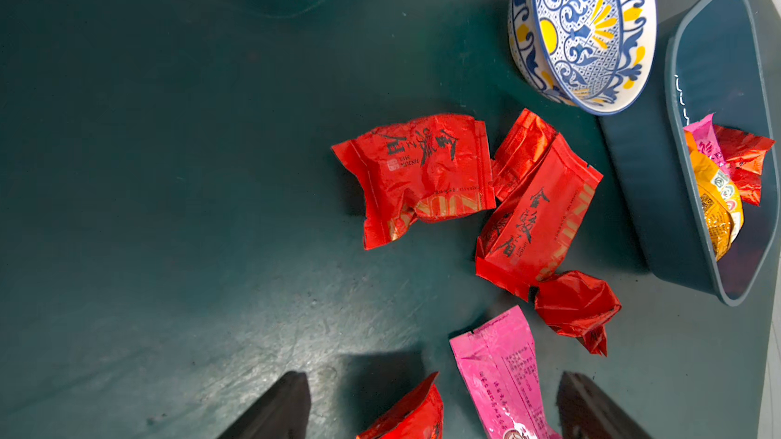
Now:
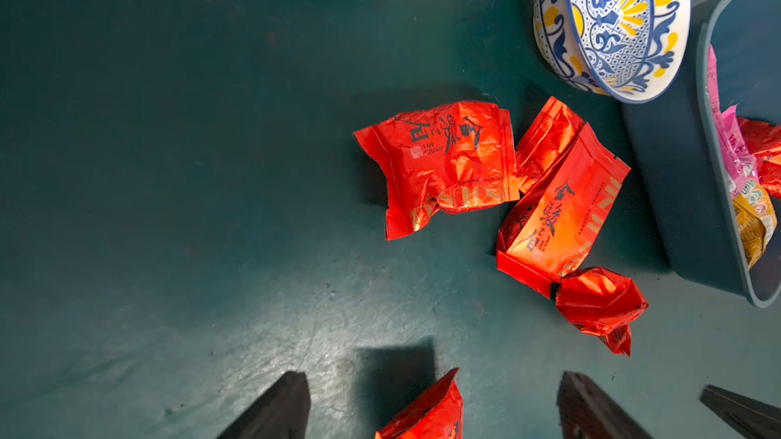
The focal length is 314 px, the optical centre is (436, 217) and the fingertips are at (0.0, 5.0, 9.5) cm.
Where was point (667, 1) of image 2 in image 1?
[635, 16]
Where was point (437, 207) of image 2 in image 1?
[414, 216]
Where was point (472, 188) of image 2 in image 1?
[449, 197]
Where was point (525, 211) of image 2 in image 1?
[502, 218]
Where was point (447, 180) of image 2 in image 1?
[424, 190]
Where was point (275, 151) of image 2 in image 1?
[255, 166]
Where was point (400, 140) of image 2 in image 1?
[377, 154]
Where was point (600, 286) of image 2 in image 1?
[576, 289]
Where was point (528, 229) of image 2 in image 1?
[506, 235]
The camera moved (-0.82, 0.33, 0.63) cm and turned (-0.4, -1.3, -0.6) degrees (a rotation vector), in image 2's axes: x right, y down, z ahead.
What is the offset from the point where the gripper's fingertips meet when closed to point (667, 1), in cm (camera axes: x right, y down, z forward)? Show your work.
In image 1: (635, 16)
Lens distortion: small
Corrected for the turn = (635, 16) rotated by (0.4, 1.3, 0.6) degrees = (648, 12)
Disparity in x = 648 − 667 = -19 px
Pixels from centre = 648 − 436 = 212 px
Depth = (focal length × move right − pixels from centre × move ahead) / disparity = (314 × (-0.82) − 212 × 0.63) / (-19) = (-257.48 − 133.56) / (-19) = -391.04 / (-19) = 20.6 cm
Right of the camera ≈ 15.2 cm
Down from the camera ≈ -13.3 cm
From the fingertips = (right, down, depth) − fingertips = (15.2, -13.3, 20.6) − (0.0, 5.0, 9.5) = (15.2, -18.3, 11.1) cm
Between the fingers? no
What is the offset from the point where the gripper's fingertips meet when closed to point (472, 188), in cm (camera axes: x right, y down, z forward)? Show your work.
In image 1: (449, 197)
Lens distortion: small
Corrected for the turn = (449, 197) rotated by (0.4, 1.3, 0.6) degrees = (456, 195)
Disparity in x = 456 − 472 = -16 px
Pixels from centre = 456 − 436 = 20 px
Depth = (focal length × move right − pixels from centre × move ahead) / disparity = (314 × (-0.82) − 20 × 0.63) / (-16) = (-257.48 − 12.6) / (-16) = -270.08 / (-16) = 16.9 cm
Right of the camera = (x − centre x) × depth / focal length = (472 − 436) × 16.9 / 314 = 1.9 cm
Down from the camera = (y − centre y) × depth / focal length = (188 − 217) × 16.9 / 314 = -1.6 cm
From the fingertips = (right, down, depth) − fingertips = (1.9, -1.6, 16.9) − (0.0, 5.0, 9.5) = (1.9, -6.6, 7.4) cm
Between the fingers? no
